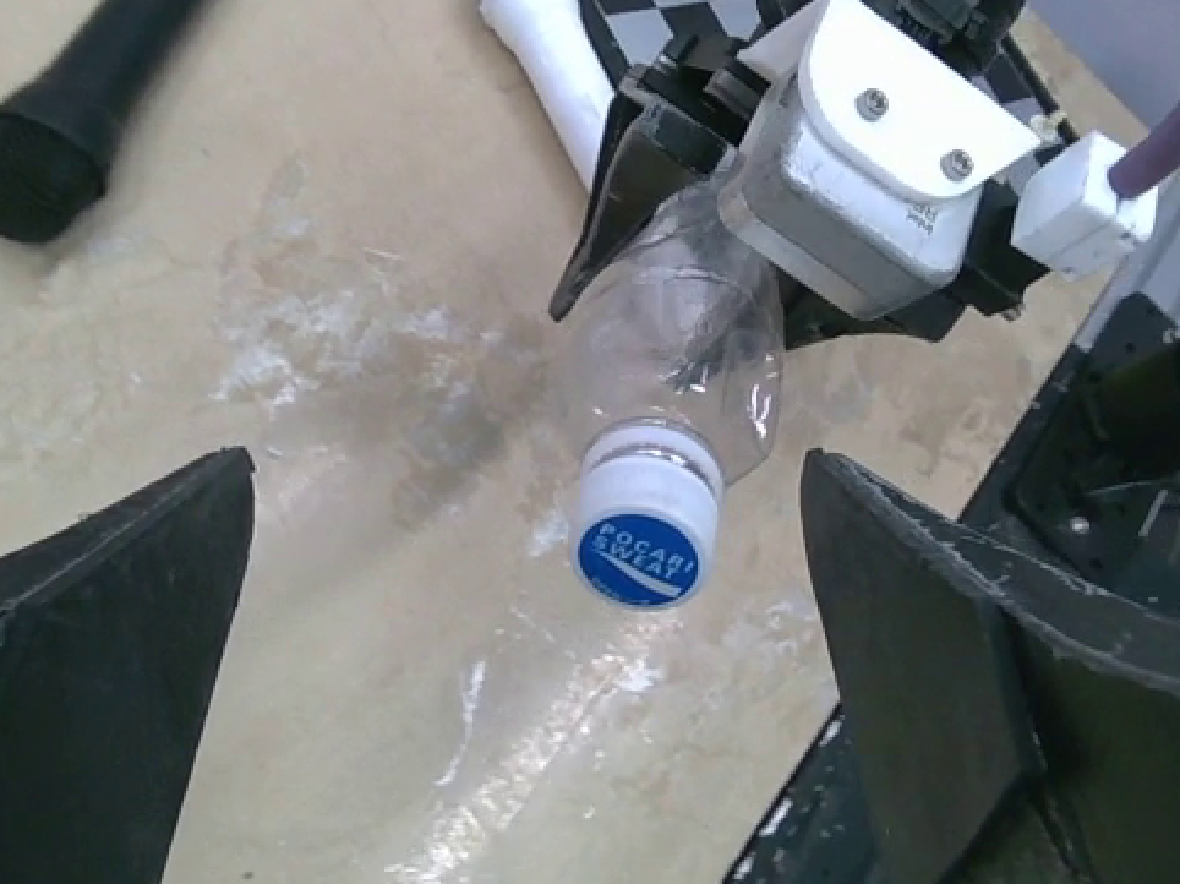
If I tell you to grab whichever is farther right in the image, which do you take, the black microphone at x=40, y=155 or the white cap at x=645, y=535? the white cap
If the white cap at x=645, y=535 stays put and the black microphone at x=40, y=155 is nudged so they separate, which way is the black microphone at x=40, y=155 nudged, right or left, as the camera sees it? left
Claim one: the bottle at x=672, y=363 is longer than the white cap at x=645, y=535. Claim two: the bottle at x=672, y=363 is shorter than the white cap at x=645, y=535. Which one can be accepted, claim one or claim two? claim one
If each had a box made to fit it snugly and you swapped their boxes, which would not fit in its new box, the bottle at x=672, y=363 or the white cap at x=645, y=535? the bottle
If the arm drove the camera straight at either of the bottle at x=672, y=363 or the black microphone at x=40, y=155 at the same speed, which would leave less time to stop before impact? the bottle
